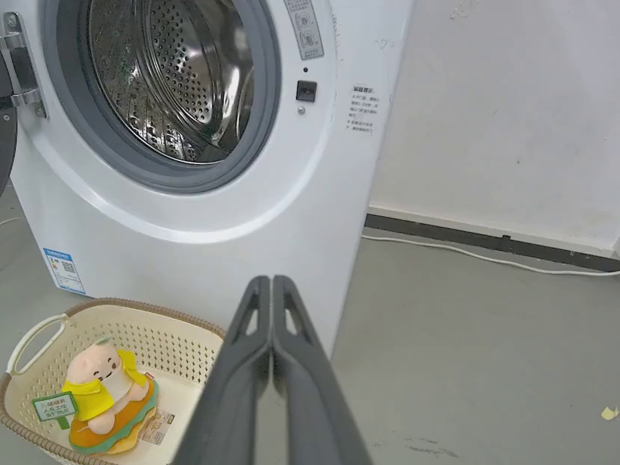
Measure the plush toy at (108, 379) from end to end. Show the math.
Physical size ≈ 17.3 cm
Opposite edges: (102, 337), (119, 451)
Size in the image = √((119 − 102)² + (451 − 337)²) = 115 px
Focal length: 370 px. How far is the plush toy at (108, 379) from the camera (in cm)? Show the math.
Depth = focal length × physical size ÷ size in the image = 370 × 17.3 ÷ 115 = 55.7 cm
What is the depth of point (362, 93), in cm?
38.9
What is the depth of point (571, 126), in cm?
78.7
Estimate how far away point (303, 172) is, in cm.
47.9
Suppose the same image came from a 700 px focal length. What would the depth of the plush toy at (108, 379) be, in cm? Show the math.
Depth = focal length × physical size ÷ size in the image = 700 × 17.3 ÷ 115 = 105.3 cm
